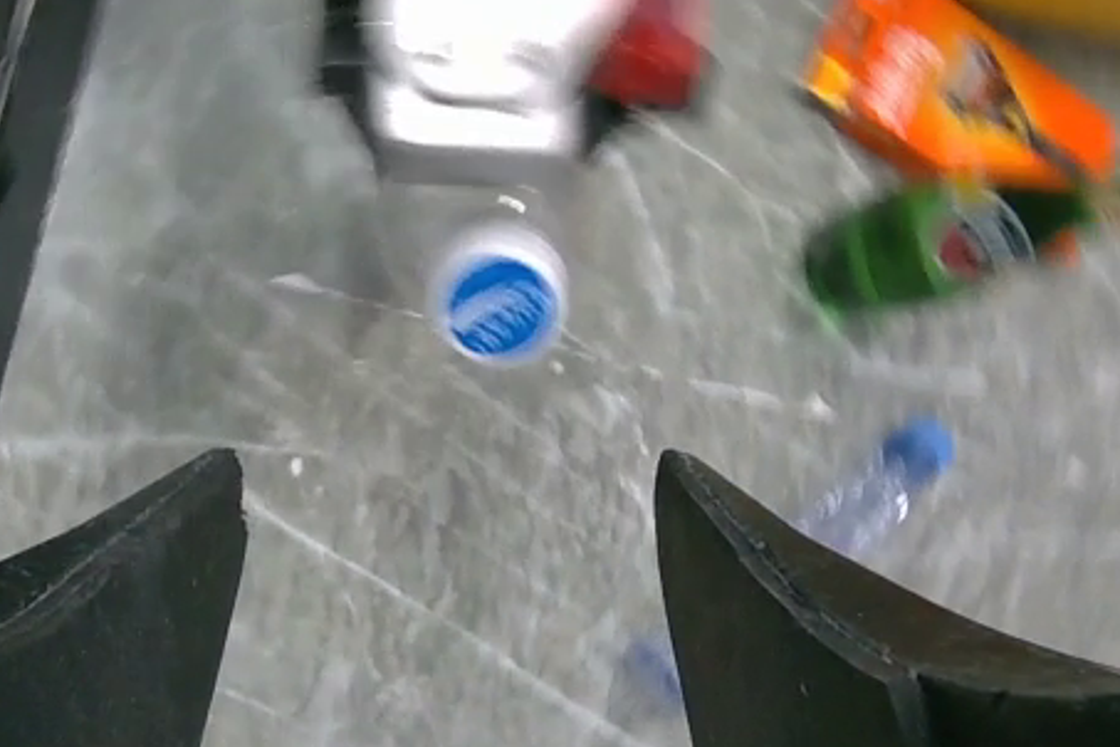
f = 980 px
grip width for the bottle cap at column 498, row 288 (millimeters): 30
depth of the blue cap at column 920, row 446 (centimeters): 54.2
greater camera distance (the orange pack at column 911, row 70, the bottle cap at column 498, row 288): orange pack
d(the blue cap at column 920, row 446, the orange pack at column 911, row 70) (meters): 0.220
